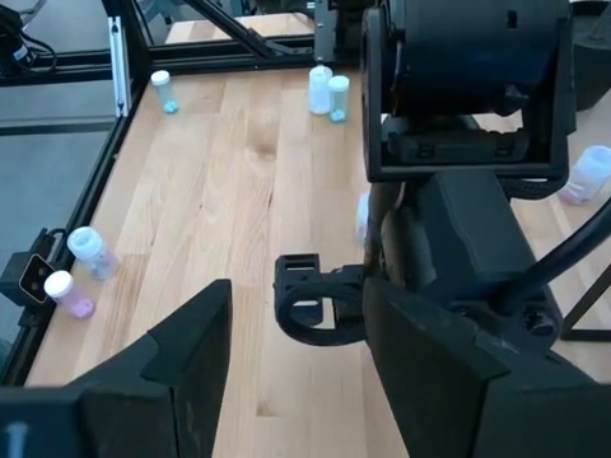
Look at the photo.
The point at (159, 242) sits 19.0 inches from the camera.
From the point at (79, 125) to the point at (401, 159) it is 89.1 inches.
Compared with the point at (236, 215), the point at (14, 230) is farther from the lens by 43.3 inches.
The point at (159, 242) and the point at (259, 56) sit about 14.8 inches from each other.
